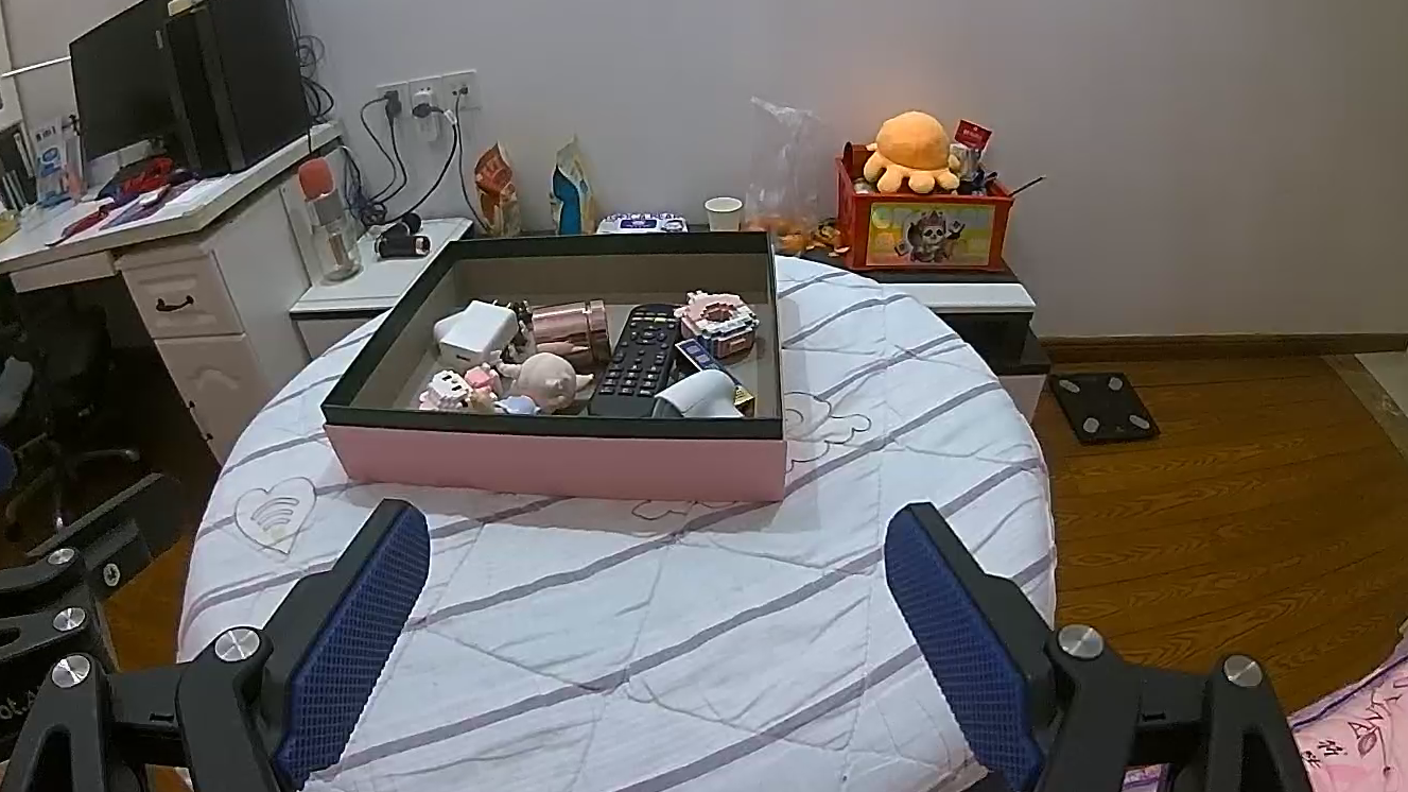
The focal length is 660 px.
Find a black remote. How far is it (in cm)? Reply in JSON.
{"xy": [644, 359], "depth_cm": 45.3}
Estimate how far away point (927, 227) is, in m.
1.14
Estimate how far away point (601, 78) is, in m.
1.29
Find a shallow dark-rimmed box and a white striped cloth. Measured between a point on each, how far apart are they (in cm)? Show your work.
Shallow dark-rimmed box: pixel (379, 431), depth ≈ 36.9 cm
White striped cloth: pixel (656, 727), depth ≈ 24.6 cm
Offset across the image ≈ 20.0 cm
Depth offset = 36.9 − 24.6 = 12.3 cm
Total distance = √(offset across the image² + depth offset²) = √(20.0² + 12.3²) = 23.5 cm
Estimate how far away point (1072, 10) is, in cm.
106.3
